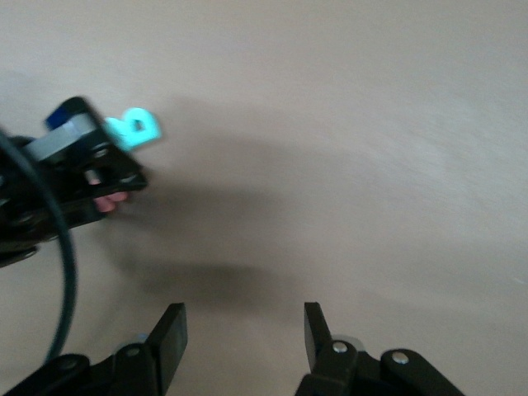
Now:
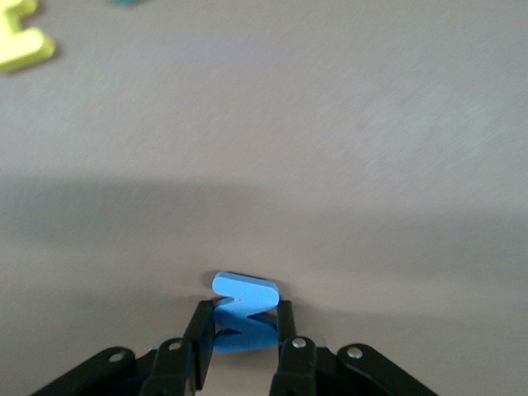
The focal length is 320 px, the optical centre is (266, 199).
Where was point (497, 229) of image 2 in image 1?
[358, 310]
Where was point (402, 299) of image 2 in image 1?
[290, 350]
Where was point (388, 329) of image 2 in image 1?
[280, 369]
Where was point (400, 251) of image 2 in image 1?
[290, 316]
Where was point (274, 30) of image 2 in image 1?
[215, 167]
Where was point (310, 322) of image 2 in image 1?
[228, 356]
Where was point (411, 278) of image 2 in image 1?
[297, 336]
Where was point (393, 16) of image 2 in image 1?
[291, 163]
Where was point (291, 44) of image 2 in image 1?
[225, 176]
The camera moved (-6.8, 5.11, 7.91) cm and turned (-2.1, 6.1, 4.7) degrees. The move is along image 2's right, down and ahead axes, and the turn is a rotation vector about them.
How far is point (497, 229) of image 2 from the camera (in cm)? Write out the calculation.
In image 1: (358, 310)
Lens distortion: small
With the camera's turn undone = (358, 310) rotated by (2.1, -6.1, -4.7) degrees = (329, 288)
Parallax in x = 329 - 497 = -168 px
Pixels from centre = 329 - 266 = 63 px
Depth = (focal length * move right - pixels from centre * move ahead) / parallax = (320 * (-6.8) - 63 * 7.91) / (-168) = (-2176 - 498.33) / (-168) = -2674.33 / (-168) = 15.9 cm
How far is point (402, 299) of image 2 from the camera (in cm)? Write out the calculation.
In image 1: (290, 350)
Lens distortion: small
With the camera's turn undone = (290, 350) rotated by (2.1, -6.1, -4.7) degrees = (267, 334)
Parallax in x = 267 - 402 = -135 px
Pixels from centre = 267 - 266 = 1 px
Depth = (focal length * move right - pixels from centre * move ahead) / parallax = (320 * (-6.8) - 1 * 7.91) / (-135) = (-2176 - 7.91) / (-135) = -2183.91 / (-135) = 16.2 cm
